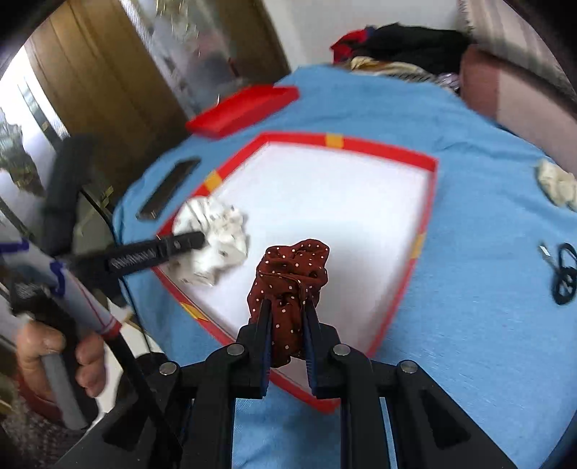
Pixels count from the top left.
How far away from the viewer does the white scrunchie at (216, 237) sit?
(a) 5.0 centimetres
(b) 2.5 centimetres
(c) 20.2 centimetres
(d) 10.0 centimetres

c

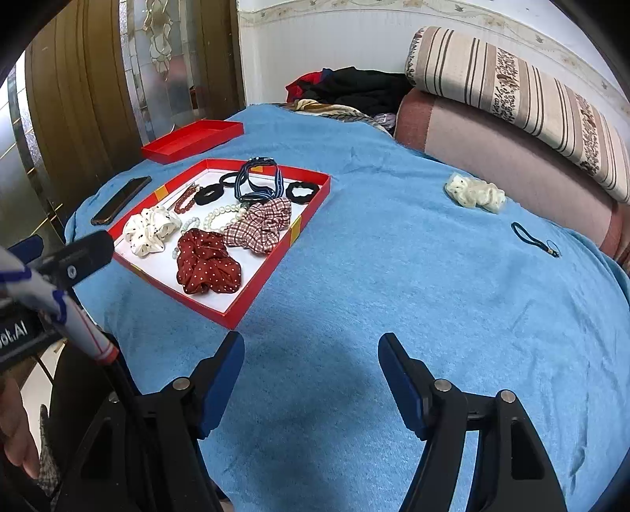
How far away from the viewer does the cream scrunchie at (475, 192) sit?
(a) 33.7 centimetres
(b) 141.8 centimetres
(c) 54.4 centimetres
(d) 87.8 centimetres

a

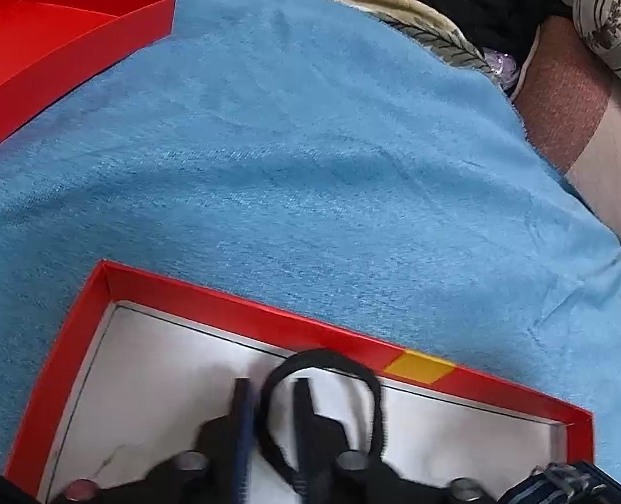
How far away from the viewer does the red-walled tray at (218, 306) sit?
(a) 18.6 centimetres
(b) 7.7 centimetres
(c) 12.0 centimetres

c

